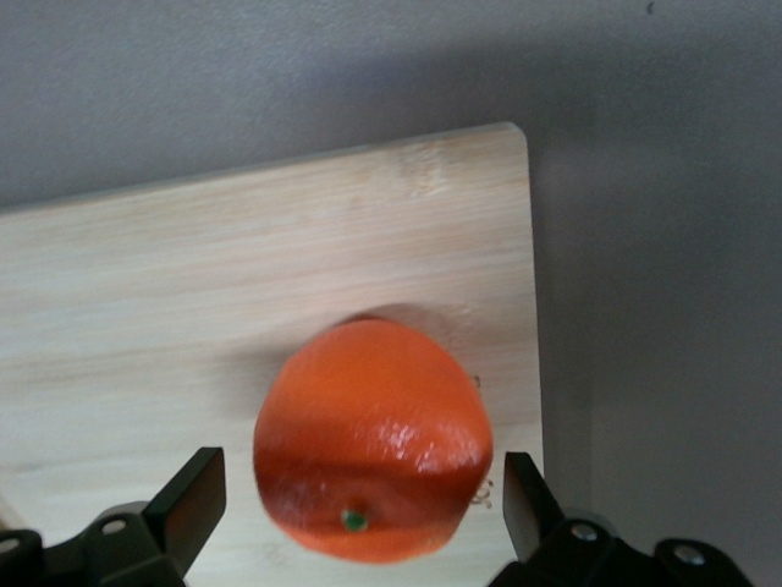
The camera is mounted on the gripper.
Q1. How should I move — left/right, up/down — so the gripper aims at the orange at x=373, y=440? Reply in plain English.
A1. Move the gripper 0.5cm to the right and 2.9cm up.

